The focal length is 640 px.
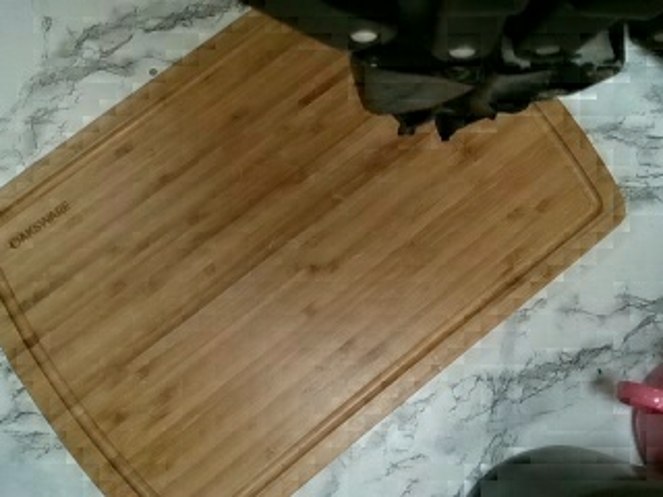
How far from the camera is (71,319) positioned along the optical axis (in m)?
0.443

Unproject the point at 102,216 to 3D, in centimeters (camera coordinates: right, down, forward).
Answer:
(-16.4, -2.3, 45.6)

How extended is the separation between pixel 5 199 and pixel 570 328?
41.8 centimetres

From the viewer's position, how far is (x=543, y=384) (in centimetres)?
45.5

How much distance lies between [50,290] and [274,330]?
0.160 metres

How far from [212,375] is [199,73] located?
0.223 metres

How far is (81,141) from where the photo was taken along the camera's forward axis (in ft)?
1.532

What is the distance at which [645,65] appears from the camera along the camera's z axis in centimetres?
49.7

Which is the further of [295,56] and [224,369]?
[295,56]

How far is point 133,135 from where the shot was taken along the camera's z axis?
467 millimetres

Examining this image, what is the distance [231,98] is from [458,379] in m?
0.262

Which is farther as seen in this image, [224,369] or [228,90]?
[228,90]

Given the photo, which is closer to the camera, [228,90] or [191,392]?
[191,392]

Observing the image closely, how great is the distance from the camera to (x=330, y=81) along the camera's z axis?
1.558 feet

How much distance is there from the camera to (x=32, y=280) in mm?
448

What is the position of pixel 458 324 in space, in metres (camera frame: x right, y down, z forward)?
(0.088, 0.052, 0.446)

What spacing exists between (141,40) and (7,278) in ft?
0.681

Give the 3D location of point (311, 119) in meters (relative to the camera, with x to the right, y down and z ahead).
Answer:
(-0.015, -0.095, 0.469)

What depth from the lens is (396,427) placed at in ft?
1.445

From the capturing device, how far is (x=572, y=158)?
1.530 ft

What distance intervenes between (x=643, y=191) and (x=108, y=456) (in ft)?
1.392
